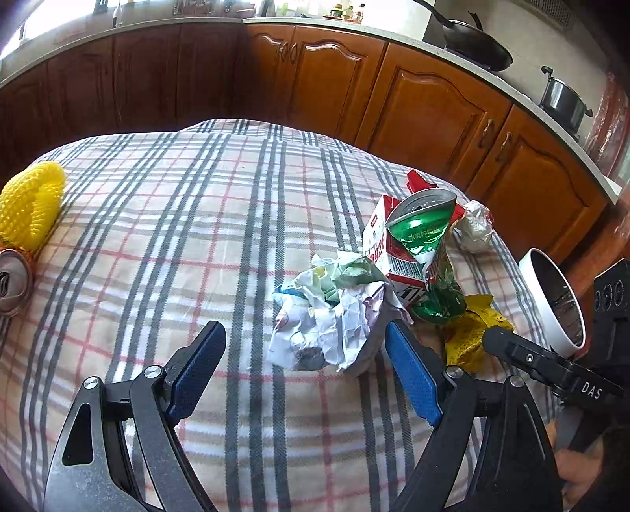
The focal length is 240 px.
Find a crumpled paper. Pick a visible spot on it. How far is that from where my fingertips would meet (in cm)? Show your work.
Where the fingertips would meet: pixel (303, 322), depth ≈ 13.1 cm
Crumpled paper: pixel (330, 315), depth ≈ 10.9 cm
Ahead = object depth - fingertip depth = 10.9 - 13.1 = -2.2 cm
Right of the fingertips ≈ 1.3 cm
Down from the fingertips ≈ -0.9 cm
Distance = √(ahead² + right² + down²) = √((-2.2)² + 1.3² + (-0.9)²) = 2.7 cm
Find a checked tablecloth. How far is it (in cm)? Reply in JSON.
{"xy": [189, 220], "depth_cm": 18.9}
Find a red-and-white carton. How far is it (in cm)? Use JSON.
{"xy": [388, 244], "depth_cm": 14.6}
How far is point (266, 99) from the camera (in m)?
1.051
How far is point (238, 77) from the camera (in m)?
1.086
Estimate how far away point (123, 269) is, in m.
0.146
